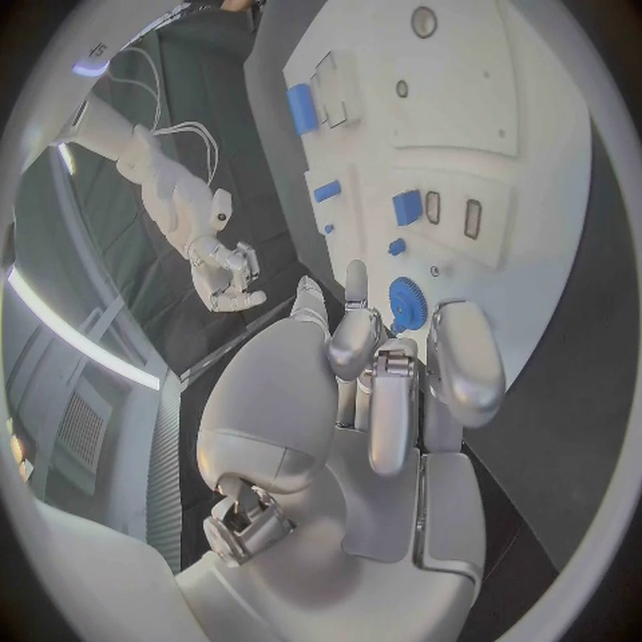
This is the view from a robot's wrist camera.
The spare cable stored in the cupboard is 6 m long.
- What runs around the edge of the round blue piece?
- Small teeth
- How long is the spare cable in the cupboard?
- 6 m
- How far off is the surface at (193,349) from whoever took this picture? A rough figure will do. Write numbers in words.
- one hundred thirteen centimetres
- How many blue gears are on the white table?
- One
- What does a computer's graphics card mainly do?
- It processes and produces the images shown on the screen.
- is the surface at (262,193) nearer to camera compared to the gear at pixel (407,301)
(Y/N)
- N
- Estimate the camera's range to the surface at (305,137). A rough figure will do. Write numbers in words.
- twenty-six centimetres
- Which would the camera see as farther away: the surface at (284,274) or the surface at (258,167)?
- the surface at (284,274)
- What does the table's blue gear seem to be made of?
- Plastic
